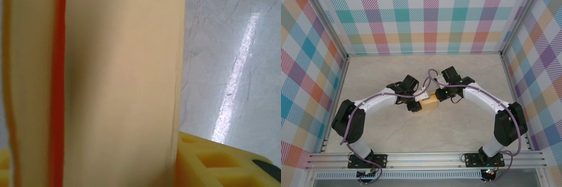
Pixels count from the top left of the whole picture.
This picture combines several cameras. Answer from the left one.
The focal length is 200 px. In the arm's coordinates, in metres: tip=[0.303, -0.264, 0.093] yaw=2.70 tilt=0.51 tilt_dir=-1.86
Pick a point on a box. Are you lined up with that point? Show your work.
Box: at (122, 44)
Where the gripper would land: (116, 140)
Offset right in the image ≈ 0.005 m
Offset up in the image ≈ 0.040 m
Image right, in the arm's axes = (cos(yaw), sin(yaw)) = (cos(2.70), sin(2.70)) = (-0.904, 0.427)
Image up, in the arm's axes = (-sin(yaw), cos(yaw)) = (-0.427, -0.904)
Move = offset right × image right + offset up × image up = 0.005 × (-0.904, 0.427) + 0.040 × (-0.427, -0.904) = (-0.022, -0.034) m
New position = tip + move = (0.303, -0.264) + (-0.022, -0.034) = (0.281, -0.298) m
Distance to move = √((-0.022)² + (-0.034)²) = 0.040 m
Lined up (within 0.02 m)? 0.040 ≥ 0.02, so no
